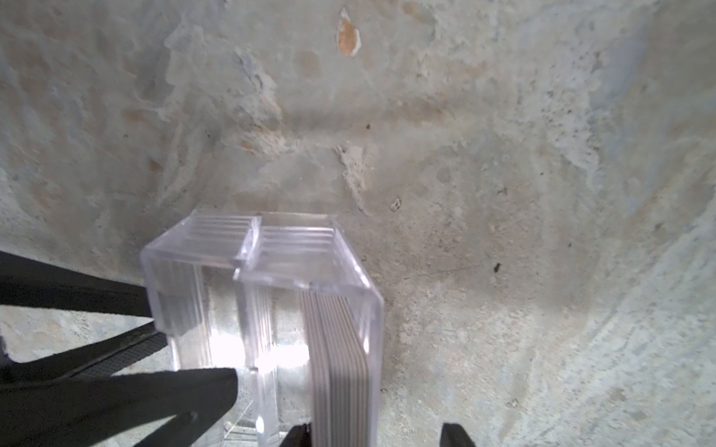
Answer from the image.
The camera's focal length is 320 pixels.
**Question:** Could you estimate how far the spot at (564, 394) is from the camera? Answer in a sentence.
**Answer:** That's 12.4 centimeters.

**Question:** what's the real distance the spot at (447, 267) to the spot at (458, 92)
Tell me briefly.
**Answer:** roughly 5.9 centimeters

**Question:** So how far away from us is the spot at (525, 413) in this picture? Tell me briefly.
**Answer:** Roughly 12.8 centimeters.

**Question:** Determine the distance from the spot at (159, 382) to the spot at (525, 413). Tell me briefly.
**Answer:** Just about 14.0 centimeters.

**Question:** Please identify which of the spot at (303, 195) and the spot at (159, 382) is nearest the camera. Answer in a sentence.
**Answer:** It's the spot at (159, 382).

